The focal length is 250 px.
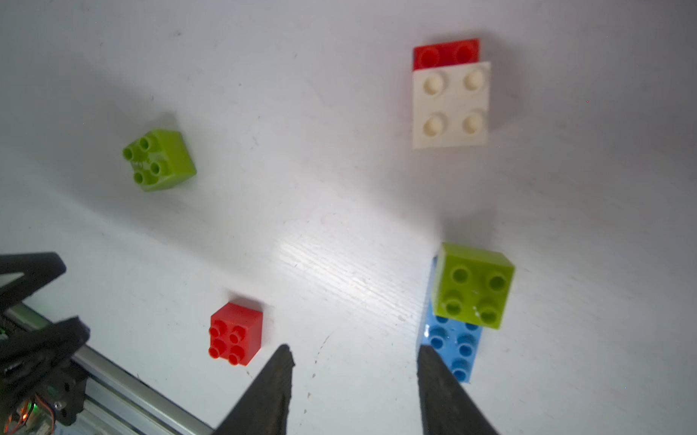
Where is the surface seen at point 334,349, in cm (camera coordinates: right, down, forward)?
(-1.1, 9.2, 19.1)

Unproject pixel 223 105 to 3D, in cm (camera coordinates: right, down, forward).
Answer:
(-8.3, -7.0, 16.9)

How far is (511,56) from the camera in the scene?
0.437ft

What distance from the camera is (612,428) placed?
0.160 metres

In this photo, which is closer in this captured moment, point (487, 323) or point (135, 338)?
point (487, 323)

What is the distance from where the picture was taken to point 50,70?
0.190 m

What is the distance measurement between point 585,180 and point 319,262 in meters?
0.161

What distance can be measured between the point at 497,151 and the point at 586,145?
0.141ft

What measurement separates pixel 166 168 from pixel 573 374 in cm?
28.9

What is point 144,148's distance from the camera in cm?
16.7

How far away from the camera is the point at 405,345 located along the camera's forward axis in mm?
179

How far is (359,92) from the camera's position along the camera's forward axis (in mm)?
151

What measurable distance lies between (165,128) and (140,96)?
0.089 feet

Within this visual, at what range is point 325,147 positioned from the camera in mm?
161

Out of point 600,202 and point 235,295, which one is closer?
point 600,202

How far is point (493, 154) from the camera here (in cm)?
14.4

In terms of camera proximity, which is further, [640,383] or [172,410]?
[172,410]
